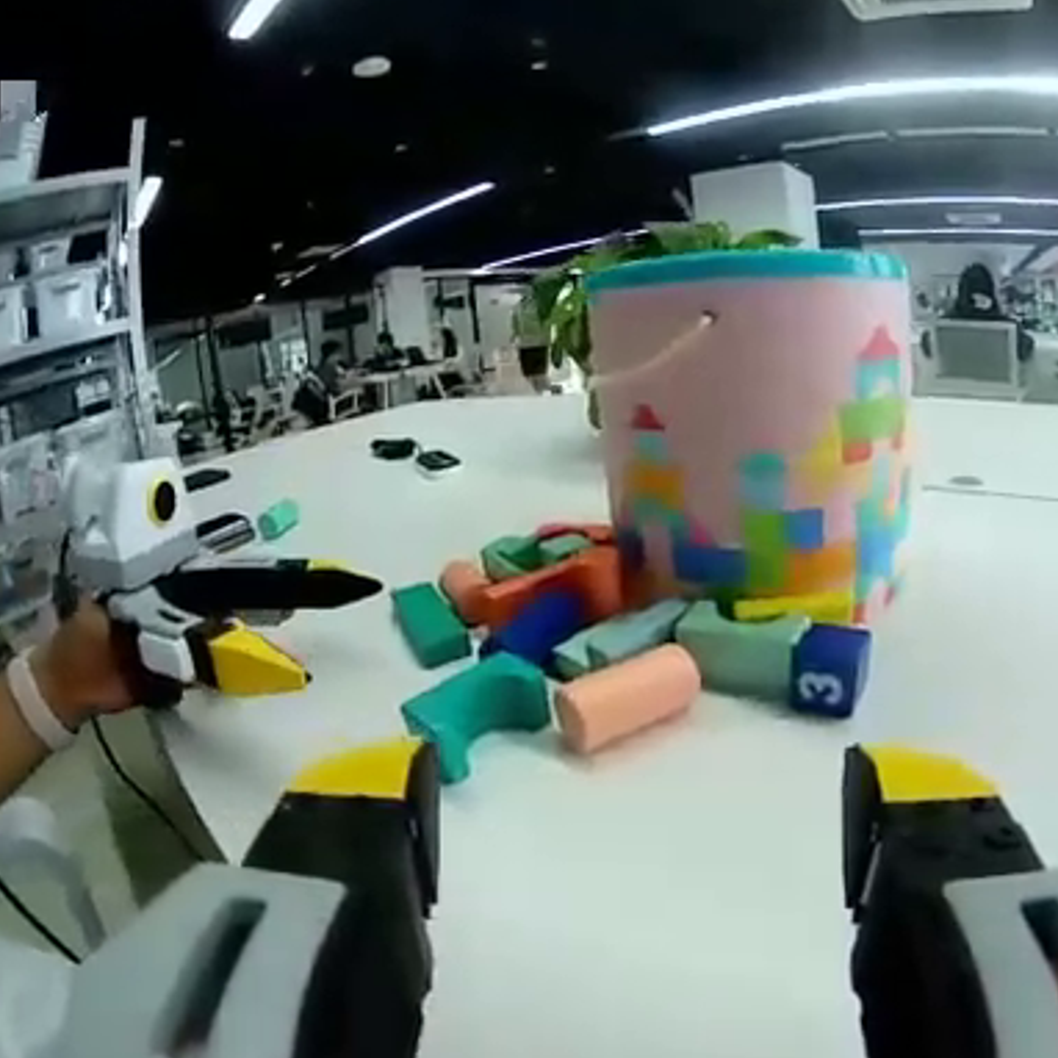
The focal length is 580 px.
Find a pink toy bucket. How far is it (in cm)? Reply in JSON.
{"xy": [749, 366], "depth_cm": 25.9}
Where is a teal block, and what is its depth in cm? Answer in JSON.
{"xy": [743, 657], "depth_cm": 25.6}
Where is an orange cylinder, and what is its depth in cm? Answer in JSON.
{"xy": [607, 704], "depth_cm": 22.5}
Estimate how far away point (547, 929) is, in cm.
14.3
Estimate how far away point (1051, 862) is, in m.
0.123
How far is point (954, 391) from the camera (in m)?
2.447
